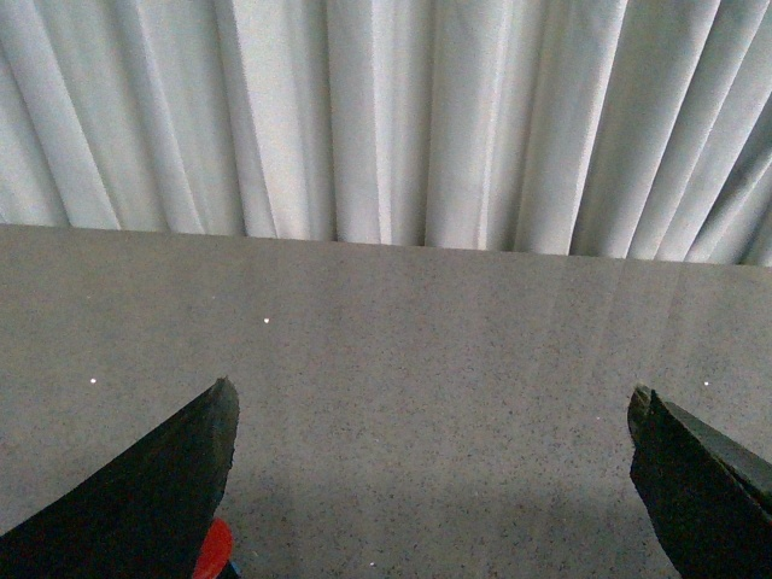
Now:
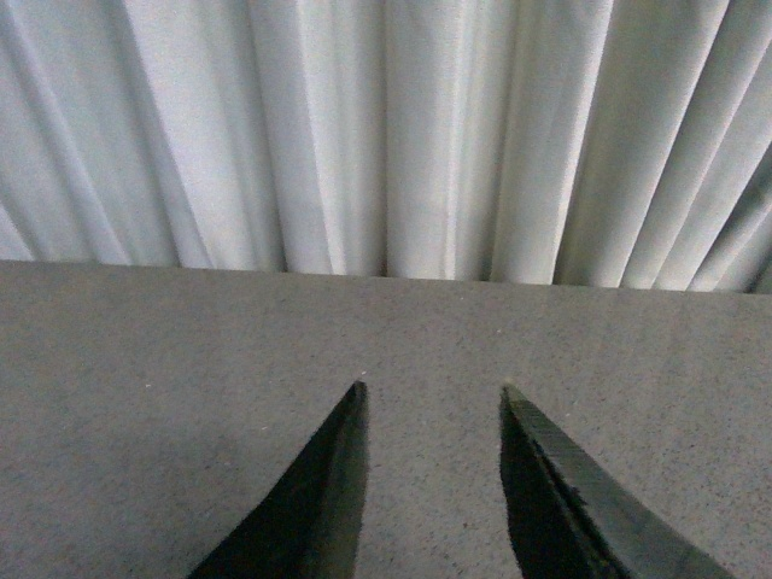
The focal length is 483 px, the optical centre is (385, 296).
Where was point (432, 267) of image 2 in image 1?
[466, 237]
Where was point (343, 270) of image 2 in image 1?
[389, 240]
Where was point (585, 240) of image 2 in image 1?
[597, 216]
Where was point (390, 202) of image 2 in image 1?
[432, 181]
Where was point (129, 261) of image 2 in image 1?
[204, 230]
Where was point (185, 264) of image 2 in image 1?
[251, 234]
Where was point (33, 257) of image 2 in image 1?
[120, 226]
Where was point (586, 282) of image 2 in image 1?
[598, 253]
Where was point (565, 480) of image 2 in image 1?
on the gripper
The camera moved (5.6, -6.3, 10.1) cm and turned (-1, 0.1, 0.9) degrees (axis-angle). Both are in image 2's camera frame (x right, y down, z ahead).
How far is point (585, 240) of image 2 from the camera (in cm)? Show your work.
Match in image 1: (597, 216)
Lens distortion: small
Without the rotation = (597, 216) rotated by (1, -0.1, -0.9) degrees = (595, 204)
Parallax in y = 204 − 240 = -36 px
Pixels from centre = 204 − 296 = -92 px
Depth = (focal length × move down − pixels from centre × move ahead) ÷ parallax = (483 × (-6.3) − (-92) × 10.1) ÷ (-36) = (-3042.9 − (-929.2)) ÷ (-36) = -2113.7 ÷ (-36) = 58.7 cm
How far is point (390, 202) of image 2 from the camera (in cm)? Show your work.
Match in image 1: (432, 181)
Lens distortion: small
Without the rotation = (432, 181) rotated by (1, -0.1, -0.9) degrees = (429, 171)
Parallax in x = 429 − 390 = 39 px
Pixels from centre = 429 − 385 = 44 px
Depth = (focal length × move right − pixels from centre × move ahead) ÷ parallax = (483 × 5.6 − 44 × 10.1) ÷ 39 = (2704.8 − 444.4) ÷ 39 = 2260.4 ÷ 39 = 58.0 cm
